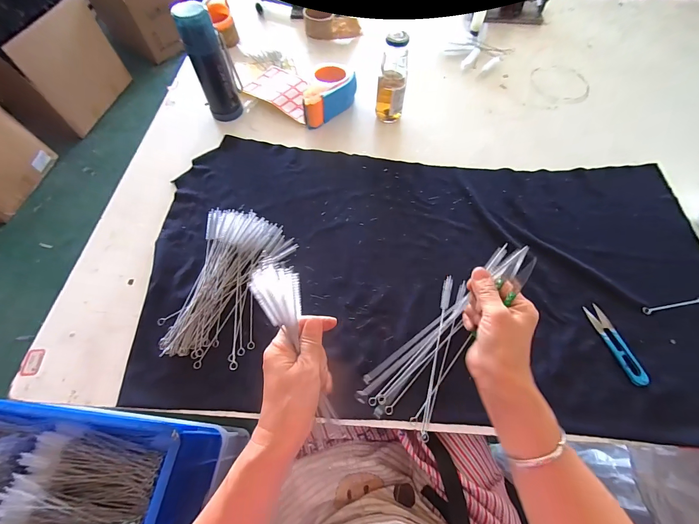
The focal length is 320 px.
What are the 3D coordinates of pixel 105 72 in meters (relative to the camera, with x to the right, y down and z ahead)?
(-1.277, -0.989, 1.649)

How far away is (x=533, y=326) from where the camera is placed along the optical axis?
31.0 cm

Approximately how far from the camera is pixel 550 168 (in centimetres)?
63.9

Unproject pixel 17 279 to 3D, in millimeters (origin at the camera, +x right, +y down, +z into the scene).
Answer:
(-1406, 76, 1338)

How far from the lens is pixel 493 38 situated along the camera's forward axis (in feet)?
2.847

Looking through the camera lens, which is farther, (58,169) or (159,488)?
(58,169)

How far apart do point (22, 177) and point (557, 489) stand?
6.920 ft

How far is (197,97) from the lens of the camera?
29.87 inches

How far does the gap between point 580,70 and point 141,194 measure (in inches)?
42.69

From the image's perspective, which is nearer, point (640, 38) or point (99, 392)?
point (99, 392)

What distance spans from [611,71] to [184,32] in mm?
1006

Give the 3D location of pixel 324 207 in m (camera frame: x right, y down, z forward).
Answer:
(-0.048, -0.102, 0.590)

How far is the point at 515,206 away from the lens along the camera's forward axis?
59.6cm

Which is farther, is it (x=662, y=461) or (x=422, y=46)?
(x=422, y=46)

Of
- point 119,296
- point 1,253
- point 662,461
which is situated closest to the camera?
point 119,296

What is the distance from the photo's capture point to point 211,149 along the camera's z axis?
66.6 centimetres

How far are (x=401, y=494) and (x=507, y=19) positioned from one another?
1227 millimetres

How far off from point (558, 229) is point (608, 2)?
1020mm

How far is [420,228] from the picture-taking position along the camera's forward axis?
56.6 cm

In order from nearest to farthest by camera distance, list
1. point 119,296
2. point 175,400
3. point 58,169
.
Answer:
point 175,400 → point 119,296 → point 58,169

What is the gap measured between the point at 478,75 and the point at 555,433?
2.710 feet

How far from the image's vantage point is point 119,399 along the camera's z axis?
427 millimetres

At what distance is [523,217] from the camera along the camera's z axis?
583mm
